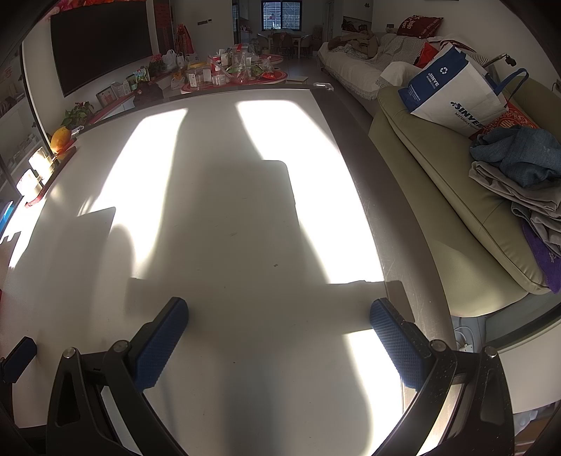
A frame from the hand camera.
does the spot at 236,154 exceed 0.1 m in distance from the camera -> yep
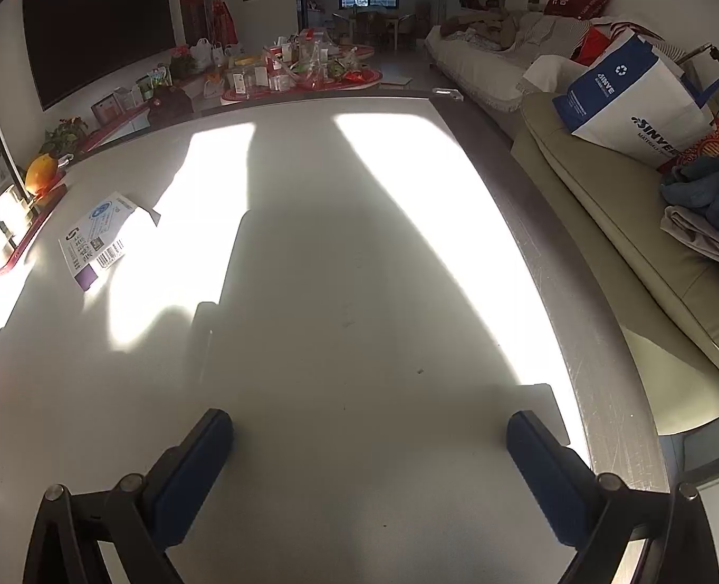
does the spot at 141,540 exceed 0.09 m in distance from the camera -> nope
